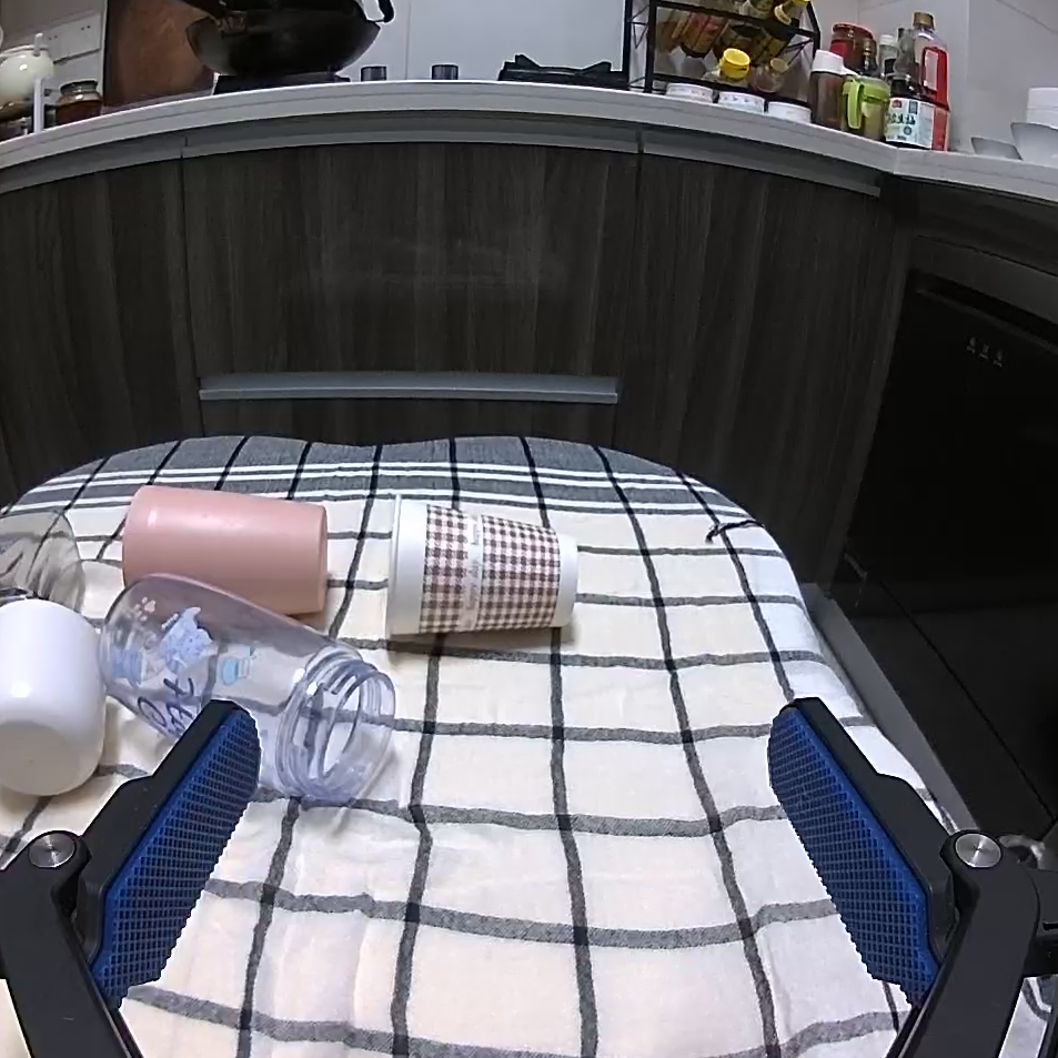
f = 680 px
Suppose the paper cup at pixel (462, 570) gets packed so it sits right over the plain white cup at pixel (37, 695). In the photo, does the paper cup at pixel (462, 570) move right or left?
Left.
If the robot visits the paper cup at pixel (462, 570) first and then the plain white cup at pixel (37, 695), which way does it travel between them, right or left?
Left.
